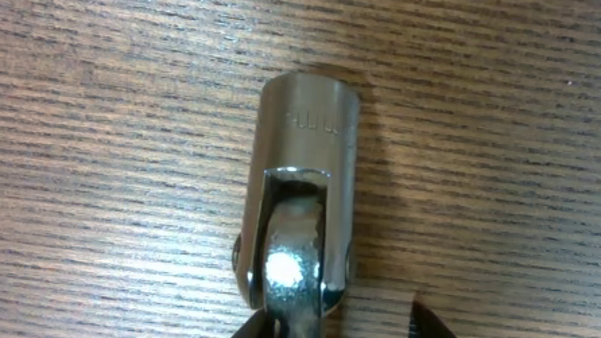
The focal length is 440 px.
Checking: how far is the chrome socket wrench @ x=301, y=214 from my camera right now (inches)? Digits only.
2.5

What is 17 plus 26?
43

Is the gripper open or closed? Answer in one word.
Open

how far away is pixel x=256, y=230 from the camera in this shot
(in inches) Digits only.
2.5

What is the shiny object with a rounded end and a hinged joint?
It is a metal tool with a hinged socket-like end.

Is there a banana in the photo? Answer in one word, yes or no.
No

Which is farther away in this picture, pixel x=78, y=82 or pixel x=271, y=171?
pixel x=78, y=82

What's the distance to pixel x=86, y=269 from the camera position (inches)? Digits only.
3.9

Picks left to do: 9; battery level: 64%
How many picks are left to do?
9 picks

